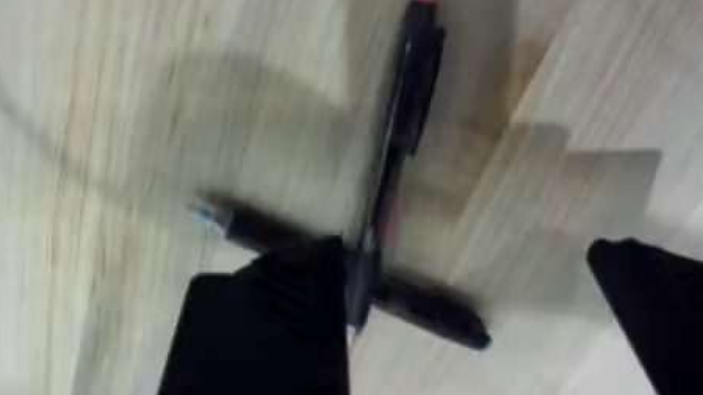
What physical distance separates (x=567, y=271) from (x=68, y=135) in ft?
0.699

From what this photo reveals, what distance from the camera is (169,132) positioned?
215 mm

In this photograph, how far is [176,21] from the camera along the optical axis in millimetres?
197

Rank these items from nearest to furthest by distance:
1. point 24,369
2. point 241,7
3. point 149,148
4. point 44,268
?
point 241,7 < point 149,148 < point 44,268 < point 24,369

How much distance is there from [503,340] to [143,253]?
16.8cm

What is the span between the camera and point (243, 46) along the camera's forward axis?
201 mm

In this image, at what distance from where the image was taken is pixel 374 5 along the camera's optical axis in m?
0.197

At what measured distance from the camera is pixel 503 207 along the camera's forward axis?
235 millimetres

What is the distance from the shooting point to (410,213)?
235 mm

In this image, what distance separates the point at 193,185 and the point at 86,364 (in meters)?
0.111

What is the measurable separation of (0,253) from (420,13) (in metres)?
0.195

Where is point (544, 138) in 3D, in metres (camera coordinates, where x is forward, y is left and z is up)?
(0.222, -0.074, 0.023)

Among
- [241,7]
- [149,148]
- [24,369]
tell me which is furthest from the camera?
[24,369]

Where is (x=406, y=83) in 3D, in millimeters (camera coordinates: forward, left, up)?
(200, -19, 40)

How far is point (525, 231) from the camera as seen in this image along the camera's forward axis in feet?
0.791

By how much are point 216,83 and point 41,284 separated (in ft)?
0.400

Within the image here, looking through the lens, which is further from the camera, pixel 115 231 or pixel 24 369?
pixel 24 369

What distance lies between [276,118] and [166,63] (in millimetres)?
43

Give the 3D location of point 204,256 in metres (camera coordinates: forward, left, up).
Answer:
(0.240, 0.062, -0.025)

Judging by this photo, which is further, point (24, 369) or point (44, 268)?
point (24, 369)

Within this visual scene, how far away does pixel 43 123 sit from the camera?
211 mm

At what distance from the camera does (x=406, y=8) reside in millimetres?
198
